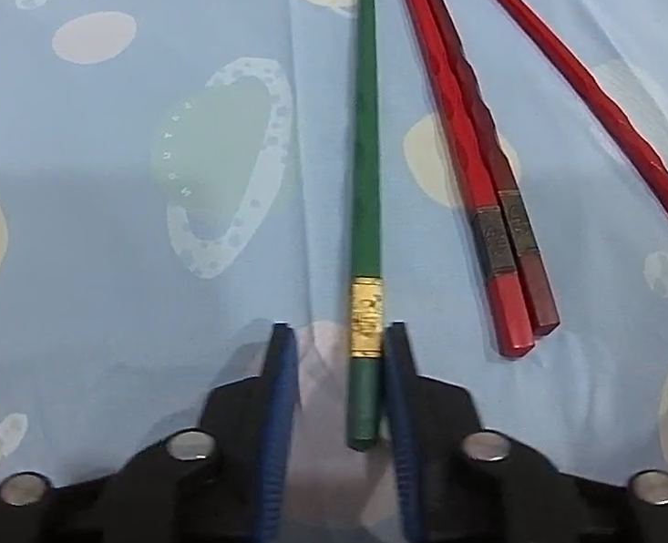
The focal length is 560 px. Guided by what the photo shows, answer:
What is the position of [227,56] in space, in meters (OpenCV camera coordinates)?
(-0.034, -0.067, 0.165)

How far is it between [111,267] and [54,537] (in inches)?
3.11

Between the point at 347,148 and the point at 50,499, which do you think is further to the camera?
the point at 347,148

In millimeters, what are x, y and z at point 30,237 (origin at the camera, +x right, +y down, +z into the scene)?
(-81, -7, 135)

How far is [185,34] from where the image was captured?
0.552ft

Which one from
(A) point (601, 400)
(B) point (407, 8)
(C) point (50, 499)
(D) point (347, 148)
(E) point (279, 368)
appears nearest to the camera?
(C) point (50, 499)

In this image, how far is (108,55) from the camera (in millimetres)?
162

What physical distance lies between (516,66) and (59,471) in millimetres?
179

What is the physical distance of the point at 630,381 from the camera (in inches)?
5.09

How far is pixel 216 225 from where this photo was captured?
141 mm

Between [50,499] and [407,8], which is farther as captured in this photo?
[407,8]

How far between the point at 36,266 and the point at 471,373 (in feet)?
0.367

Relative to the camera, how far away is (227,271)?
0.446 feet

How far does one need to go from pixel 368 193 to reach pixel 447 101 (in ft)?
0.137

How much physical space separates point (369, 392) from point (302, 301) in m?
0.028

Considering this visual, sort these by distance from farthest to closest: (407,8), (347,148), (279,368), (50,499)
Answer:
(407,8), (347,148), (279,368), (50,499)

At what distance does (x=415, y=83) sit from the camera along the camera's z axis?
0.165 m

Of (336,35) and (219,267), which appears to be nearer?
(219,267)

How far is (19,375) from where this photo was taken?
0.119 m

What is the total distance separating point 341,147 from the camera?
153 mm

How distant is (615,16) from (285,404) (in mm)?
197

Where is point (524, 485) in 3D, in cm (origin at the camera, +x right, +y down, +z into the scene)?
(2.6, 3.1, 7.2)

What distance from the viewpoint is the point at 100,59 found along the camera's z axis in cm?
16.1
